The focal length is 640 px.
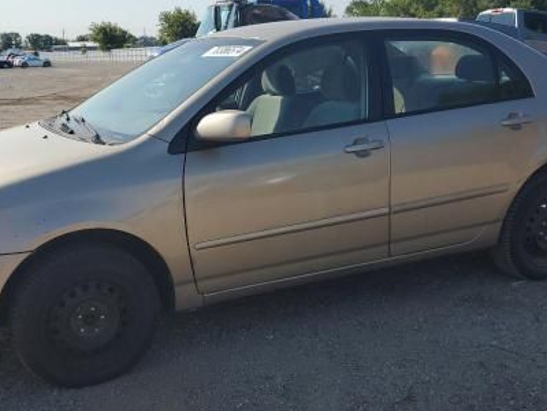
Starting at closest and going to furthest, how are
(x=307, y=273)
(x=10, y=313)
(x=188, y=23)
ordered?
(x=10, y=313) → (x=307, y=273) → (x=188, y=23)

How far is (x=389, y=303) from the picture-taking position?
3.99m

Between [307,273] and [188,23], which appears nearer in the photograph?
[307,273]

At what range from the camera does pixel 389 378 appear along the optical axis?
3.15m

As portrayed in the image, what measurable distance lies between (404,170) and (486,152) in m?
0.60

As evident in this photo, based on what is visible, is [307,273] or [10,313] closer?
[10,313]

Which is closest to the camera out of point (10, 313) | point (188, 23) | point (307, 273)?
point (10, 313)

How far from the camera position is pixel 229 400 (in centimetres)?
297

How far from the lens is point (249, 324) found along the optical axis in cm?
373

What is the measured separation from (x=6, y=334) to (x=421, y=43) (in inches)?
118

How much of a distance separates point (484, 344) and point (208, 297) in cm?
149

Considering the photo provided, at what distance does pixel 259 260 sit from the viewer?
3.36m

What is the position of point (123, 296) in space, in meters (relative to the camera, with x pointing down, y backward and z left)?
(0.44, -3.07, 0.73)

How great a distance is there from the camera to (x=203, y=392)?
9.98 feet

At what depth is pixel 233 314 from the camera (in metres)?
3.86

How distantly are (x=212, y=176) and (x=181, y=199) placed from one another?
0.20 meters

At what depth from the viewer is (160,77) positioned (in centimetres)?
380

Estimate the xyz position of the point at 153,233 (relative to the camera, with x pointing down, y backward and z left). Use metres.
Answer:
(0.13, -3.04, 0.57)

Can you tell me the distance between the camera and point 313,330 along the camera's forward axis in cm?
364

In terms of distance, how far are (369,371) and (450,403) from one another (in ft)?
1.39

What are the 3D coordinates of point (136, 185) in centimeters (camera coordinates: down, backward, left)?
(-9, -300, 65)

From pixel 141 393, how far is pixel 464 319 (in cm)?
190

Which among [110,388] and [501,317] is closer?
[110,388]
